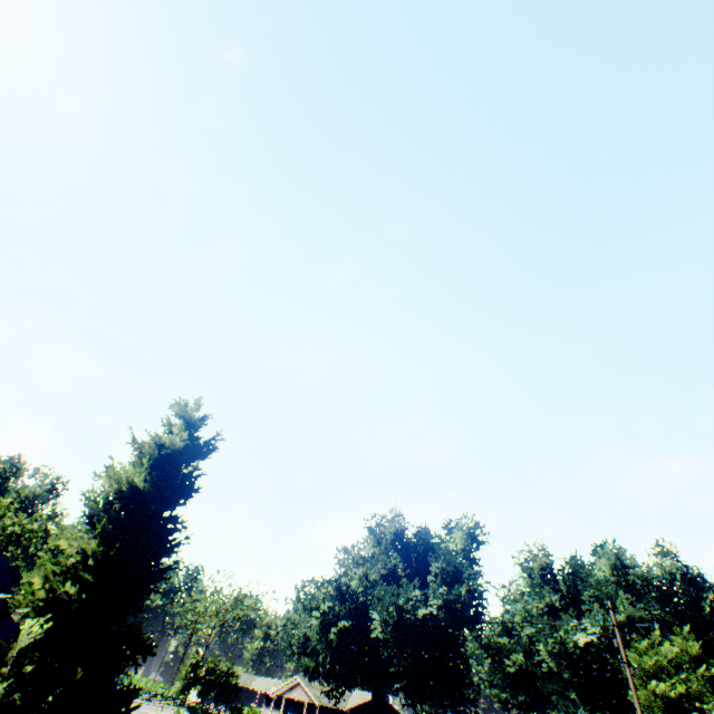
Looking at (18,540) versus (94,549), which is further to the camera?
(18,540)

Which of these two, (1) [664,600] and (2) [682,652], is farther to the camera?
(1) [664,600]

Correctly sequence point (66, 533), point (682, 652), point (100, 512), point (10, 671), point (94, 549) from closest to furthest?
point (10, 671) → point (94, 549) → point (66, 533) → point (100, 512) → point (682, 652)

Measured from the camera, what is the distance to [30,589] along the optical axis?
14.0 m

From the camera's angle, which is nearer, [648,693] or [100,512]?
[100,512]

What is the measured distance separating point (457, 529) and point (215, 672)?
4731 cm

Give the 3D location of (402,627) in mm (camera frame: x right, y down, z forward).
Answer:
(3997, 23930, 31578)

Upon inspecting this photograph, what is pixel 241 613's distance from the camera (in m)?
73.4

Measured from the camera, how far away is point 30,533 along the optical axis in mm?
59969

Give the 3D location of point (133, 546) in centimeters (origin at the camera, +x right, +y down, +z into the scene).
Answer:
(-970, 820, 1548)

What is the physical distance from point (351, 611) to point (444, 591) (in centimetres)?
957

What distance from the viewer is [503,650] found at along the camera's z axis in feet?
154

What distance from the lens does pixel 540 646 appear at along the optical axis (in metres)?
43.8

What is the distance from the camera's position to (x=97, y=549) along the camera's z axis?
1446 centimetres

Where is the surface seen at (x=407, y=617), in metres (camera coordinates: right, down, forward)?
(4.36, 22.38, 30.67)

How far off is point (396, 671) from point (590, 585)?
3339cm

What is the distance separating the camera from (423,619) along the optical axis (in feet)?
108

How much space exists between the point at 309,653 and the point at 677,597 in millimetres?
58787

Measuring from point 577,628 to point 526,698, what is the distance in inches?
465

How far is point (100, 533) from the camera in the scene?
15.8 meters

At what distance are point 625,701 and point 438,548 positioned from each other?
25.1 m

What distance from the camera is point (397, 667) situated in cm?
3472

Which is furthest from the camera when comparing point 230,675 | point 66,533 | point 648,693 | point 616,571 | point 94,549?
point 230,675
